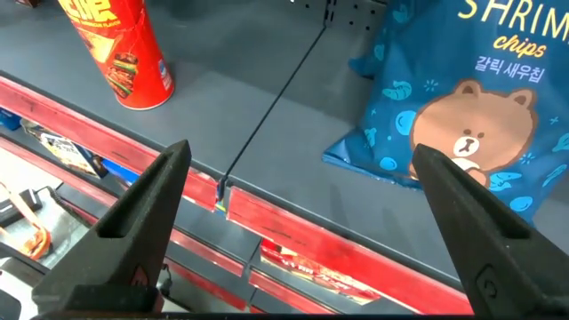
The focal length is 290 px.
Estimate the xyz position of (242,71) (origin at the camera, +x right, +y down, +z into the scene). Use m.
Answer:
(-0.054, -0.114, 0.377)

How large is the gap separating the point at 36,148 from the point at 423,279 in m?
0.915

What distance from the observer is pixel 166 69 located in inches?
13.05

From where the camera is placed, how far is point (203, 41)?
40.4 centimetres

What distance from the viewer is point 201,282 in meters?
0.991

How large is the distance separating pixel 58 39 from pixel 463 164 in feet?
1.660

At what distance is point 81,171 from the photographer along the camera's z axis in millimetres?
713

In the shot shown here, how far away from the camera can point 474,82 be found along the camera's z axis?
21.6cm

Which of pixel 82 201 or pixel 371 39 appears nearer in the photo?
pixel 371 39

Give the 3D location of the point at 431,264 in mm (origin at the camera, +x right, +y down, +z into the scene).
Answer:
(130, 93, 260)

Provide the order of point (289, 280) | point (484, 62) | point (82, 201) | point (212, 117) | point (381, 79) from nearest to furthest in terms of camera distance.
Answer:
point (484, 62), point (381, 79), point (212, 117), point (289, 280), point (82, 201)

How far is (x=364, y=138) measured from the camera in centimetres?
28.8

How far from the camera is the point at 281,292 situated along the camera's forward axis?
2.103 ft

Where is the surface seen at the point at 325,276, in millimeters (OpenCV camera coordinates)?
(77, 219, 550)

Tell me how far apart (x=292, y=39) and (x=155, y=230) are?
38.2 centimetres

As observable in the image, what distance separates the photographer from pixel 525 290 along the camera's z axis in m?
0.066

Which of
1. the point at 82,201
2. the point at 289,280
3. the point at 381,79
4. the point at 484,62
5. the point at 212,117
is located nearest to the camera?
the point at 484,62

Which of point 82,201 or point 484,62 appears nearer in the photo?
point 484,62

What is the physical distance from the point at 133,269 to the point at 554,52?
0.270 metres

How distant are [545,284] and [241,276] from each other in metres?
0.658

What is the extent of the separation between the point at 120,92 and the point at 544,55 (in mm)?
373

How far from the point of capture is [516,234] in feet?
0.261
